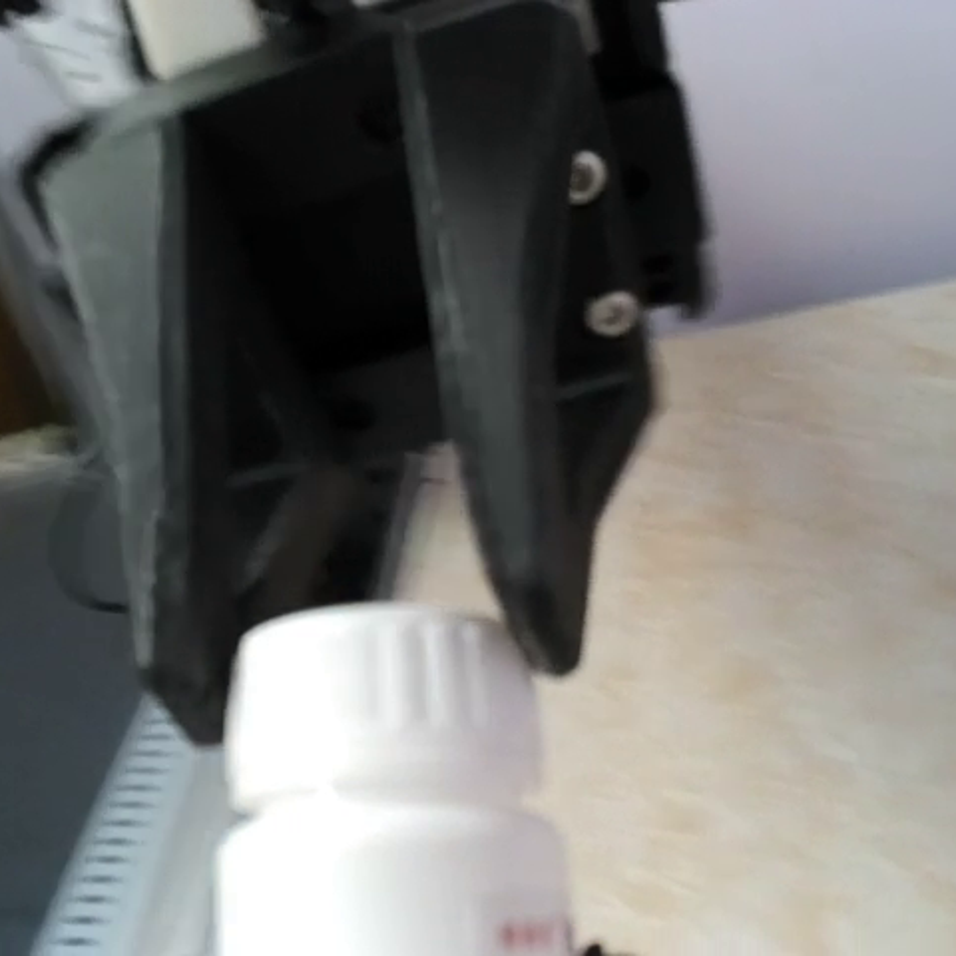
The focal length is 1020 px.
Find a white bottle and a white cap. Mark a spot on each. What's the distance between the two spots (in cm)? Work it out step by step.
White bottle: at (385, 751), depth ≈ 8.2 cm
White cap: at (367, 696), depth ≈ 8.5 cm
Difference in the image plane ≈ 0.4 cm
Depth difference = 8.5 - 8.2 = 0.3 cm
Total distance = sqrt(difference in the image plane^2 + depth difference^2) = sqrt(0.4^2 + 0.3^2) = 0.5 cm
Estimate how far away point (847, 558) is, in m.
0.448
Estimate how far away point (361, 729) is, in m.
0.083
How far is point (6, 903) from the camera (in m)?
0.444
